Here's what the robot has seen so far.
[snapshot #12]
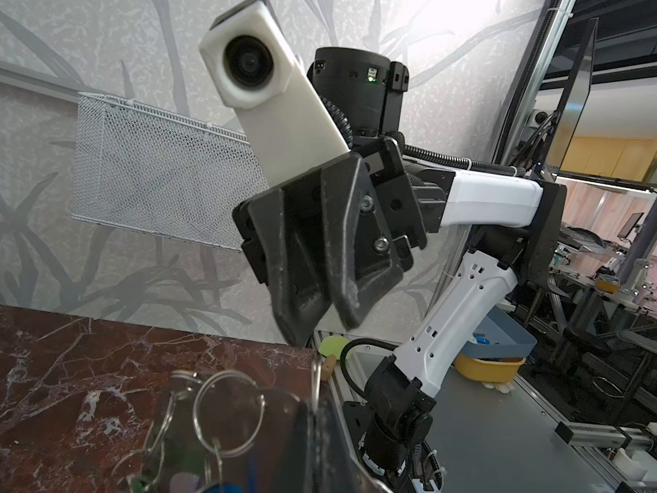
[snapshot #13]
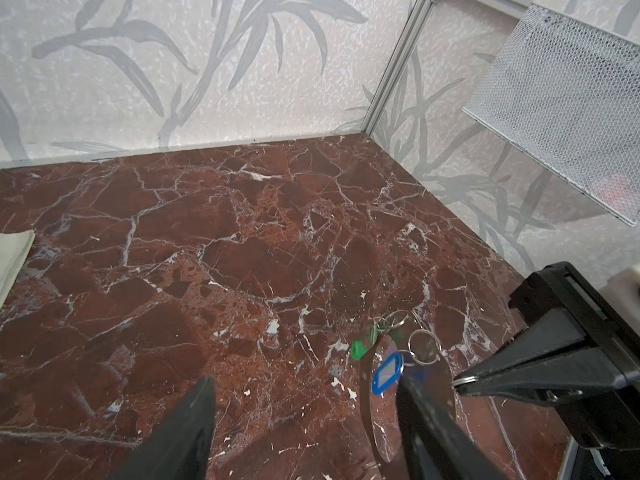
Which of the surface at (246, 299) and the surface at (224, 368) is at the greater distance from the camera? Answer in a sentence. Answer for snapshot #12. I'd go with the surface at (246, 299).
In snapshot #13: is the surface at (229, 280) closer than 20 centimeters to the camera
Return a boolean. False
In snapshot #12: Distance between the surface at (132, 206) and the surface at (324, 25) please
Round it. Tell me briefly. approx 47 centimeters
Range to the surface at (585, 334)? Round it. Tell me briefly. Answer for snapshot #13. 17 centimeters from the camera.
